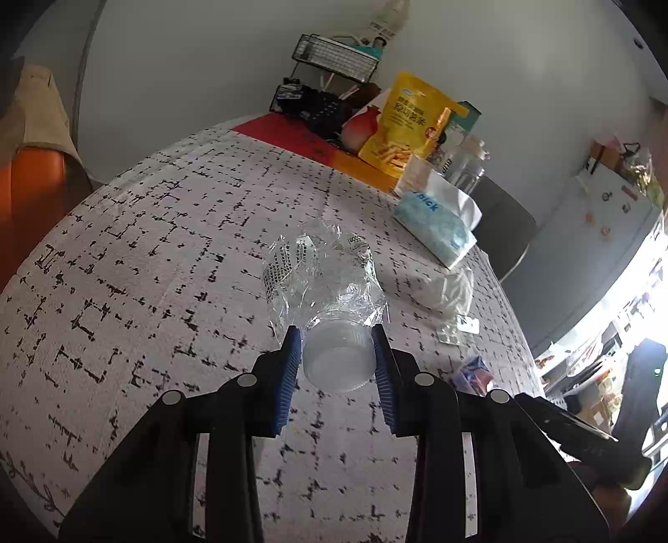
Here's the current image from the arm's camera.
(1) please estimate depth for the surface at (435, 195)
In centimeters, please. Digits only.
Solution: 40.1
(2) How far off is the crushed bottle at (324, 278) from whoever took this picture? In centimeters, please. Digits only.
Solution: 13.4
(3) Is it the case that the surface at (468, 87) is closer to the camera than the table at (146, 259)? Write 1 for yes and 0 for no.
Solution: 0
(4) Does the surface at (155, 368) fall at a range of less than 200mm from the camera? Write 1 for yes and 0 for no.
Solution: 1
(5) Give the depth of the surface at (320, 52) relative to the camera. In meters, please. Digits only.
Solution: 0.579
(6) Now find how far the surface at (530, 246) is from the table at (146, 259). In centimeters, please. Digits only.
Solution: 153.0
